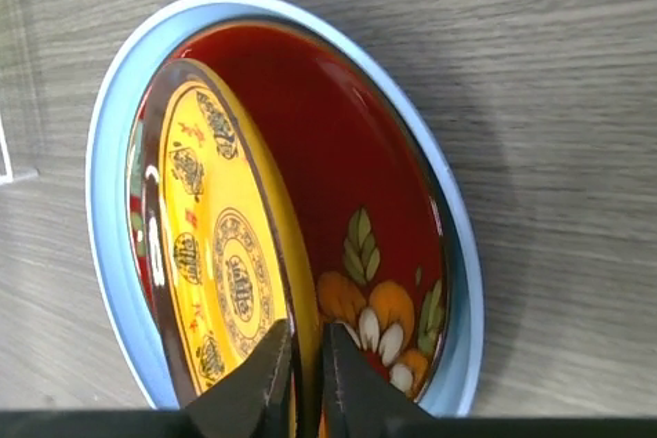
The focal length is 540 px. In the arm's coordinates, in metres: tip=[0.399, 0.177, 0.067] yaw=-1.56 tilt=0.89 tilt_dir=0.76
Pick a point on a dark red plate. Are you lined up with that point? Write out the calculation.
Dark red plate: at (345, 158)
Going straight down, the gripper lands at: (357, 311)
Error right in the picture ≈ -0.004 m
Error up in the picture ≈ 0.046 m
Picture right, in the arm's axes = (cos(yaw), sin(yaw)) = (cos(-1.56), sin(-1.56)) = (0.011, -1.000)
Picture up, in the arm's axes = (-sin(yaw), cos(yaw)) = (1.000, 0.011)
Move = error right × picture right + error up × picture up = -0.004 × (0.011, -1.000) + 0.046 × (1.000, 0.011) = (0.046, 0.005) m
Target = tip + move = (0.399, 0.177) + (0.046, 0.005) = (0.445, 0.182) m
Distance to move = √(0.046² + 0.005²) = 0.046 m
Lined up (within 0.02 m)? 0.046 ≥ 0.02, so no
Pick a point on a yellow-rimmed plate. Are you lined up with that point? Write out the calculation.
Yellow-rimmed plate: at (228, 268)
Going straight down, the gripper lands at: (357, 311)
Error right in the picture ≈ -0.036 m
Error up in the picture ≈ 0.011 m
Picture right, in the arm's axes = (cos(yaw), sin(yaw)) = (cos(-1.56), sin(-1.56)) = (0.011, -1.000)
Picture up, in the arm's axes = (-sin(yaw), cos(yaw)) = (1.000, 0.011)
Move = error right × picture right + error up × picture up = -0.036 × (0.011, -1.000) + 0.011 × (1.000, 0.011) = (0.011, 0.036) m
Target = tip + move = (0.399, 0.177) + (0.011, 0.036) = (0.410, 0.213) m
Distance to move = √(0.011² + 0.036²) = 0.038 m
Lined up (within 0.02 m)? 0.038 ≥ 0.02, so no
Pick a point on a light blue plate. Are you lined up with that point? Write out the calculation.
Light blue plate: at (104, 213)
Going straight down, the gripper lands at: (357, 311)
Error right in the picture ≈ -0.150 m
Error up in the picture ≈ 0.013 m
Picture right, in the arm's axes = (cos(yaw), sin(yaw)) = (cos(-1.56), sin(-1.56)) = (0.011, -1.000)
Picture up, in the arm's axes = (-sin(yaw), cos(yaw)) = (1.000, 0.011)
Move = error right × picture right + error up × picture up = -0.150 × (0.011, -1.000) + 0.013 × (1.000, 0.011) = (0.011, 0.150) m
Target = tip + move = (0.399, 0.177) + (0.011, 0.150) = (0.410, 0.327) m
Distance to move = √(0.011² + 0.150²) = 0.150 m
Lined up (within 0.02 m)? 0.150 ≥ 0.02, so no
